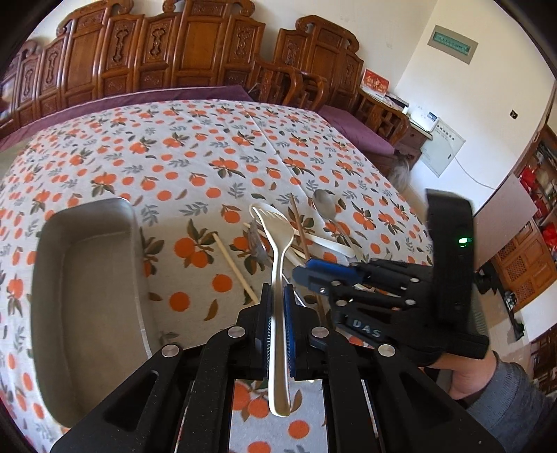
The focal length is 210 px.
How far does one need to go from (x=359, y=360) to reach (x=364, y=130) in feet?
4.262

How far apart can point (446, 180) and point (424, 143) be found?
14.28 inches

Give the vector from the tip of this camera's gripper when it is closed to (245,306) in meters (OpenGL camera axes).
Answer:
(-0.033, -0.035, -0.076)

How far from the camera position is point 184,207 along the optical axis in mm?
259

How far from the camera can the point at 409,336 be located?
9.7 cm

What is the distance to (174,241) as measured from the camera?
0.738 ft

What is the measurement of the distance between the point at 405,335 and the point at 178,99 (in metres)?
1.069

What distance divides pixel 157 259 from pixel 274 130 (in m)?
0.414

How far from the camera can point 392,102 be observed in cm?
133.0

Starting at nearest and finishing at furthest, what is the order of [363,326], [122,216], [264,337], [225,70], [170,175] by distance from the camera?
[264,337] < [363,326] < [122,216] < [170,175] < [225,70]

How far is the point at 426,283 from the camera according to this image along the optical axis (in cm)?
14.4

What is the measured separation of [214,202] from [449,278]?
10.68 inches

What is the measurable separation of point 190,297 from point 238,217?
12.3 centimetres

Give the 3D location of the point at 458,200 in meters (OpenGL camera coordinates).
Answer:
(0.094, 0.019, -0.081)

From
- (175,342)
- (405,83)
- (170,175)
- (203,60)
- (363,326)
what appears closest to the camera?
(363,326)

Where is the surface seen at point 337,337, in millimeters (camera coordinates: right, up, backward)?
(23, -39, -75)

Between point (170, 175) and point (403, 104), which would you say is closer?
point (170, 175)

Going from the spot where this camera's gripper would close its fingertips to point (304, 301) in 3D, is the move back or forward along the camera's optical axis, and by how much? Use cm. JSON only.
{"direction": "forward", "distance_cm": 9.6}

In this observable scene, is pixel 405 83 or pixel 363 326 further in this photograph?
pixel 405 83

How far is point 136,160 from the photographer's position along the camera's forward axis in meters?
0.285

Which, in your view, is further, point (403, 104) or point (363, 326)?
point (403, 104)

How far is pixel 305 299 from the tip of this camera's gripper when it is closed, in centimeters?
10.9

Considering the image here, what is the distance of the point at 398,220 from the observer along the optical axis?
1.295ft

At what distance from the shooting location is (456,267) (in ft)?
0.287

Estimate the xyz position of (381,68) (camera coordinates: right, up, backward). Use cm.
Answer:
(85.8, 140.6, -121.4)

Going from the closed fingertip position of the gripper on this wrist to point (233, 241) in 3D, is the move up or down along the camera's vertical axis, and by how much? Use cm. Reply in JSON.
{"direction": "up", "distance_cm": 3.0}

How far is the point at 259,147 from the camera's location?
0.400 meters
